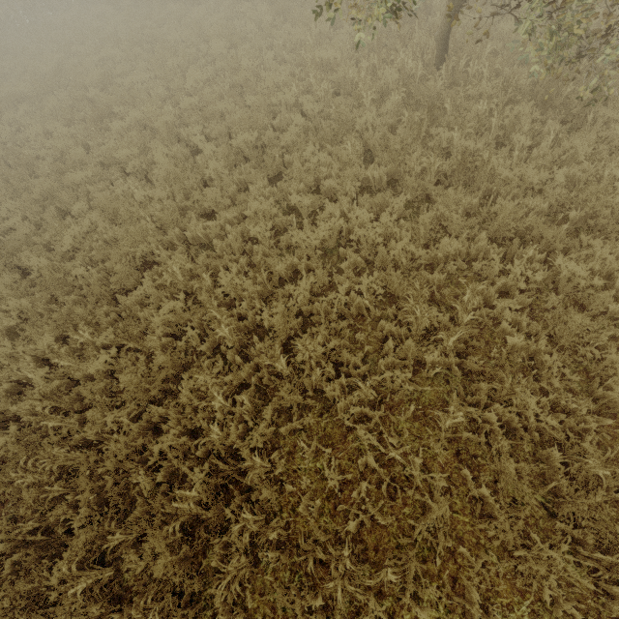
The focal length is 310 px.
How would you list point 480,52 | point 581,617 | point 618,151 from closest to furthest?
point 581,617 → point 618,151 → point 480,52

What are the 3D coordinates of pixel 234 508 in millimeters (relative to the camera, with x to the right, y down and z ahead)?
(-901, 2388, 3719)

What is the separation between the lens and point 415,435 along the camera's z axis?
157 inches

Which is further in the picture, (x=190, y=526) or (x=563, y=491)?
(x=190, y=526)

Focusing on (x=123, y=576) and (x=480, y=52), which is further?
(x=480, y=52)

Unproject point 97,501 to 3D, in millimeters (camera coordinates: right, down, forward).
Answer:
(-2939, 2658, 4285)

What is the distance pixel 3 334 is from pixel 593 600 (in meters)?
9.66

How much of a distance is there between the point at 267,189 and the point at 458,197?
375 centimetres

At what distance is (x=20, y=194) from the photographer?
28.7ft

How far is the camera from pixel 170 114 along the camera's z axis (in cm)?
938

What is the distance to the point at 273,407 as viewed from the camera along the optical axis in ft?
13.6

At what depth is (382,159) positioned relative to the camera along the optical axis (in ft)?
20.9

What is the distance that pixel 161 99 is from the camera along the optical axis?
399 inches

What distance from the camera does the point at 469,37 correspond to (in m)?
7.11

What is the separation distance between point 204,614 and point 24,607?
228 cm

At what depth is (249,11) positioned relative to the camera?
1138 centimetres

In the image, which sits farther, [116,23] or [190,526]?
[116,23]

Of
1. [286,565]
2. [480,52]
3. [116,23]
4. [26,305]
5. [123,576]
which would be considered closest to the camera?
[286,565]

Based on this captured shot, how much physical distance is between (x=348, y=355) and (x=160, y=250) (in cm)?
479

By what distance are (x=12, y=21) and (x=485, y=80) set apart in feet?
95.6

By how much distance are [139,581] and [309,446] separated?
2599 millimetres

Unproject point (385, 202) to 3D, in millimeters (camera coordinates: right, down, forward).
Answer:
(1394, -1963, 5684)

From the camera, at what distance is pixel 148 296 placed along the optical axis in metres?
5.65
